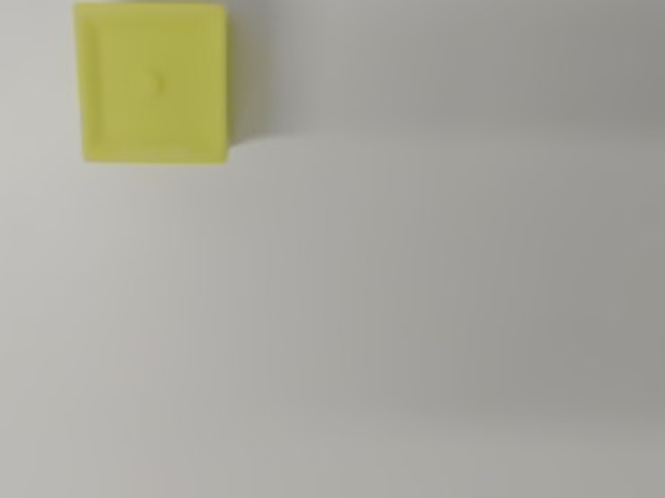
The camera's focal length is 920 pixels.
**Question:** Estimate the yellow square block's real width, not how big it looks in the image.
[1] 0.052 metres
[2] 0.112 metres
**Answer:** 1

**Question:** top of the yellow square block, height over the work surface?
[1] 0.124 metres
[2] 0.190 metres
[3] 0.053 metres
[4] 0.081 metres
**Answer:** 3

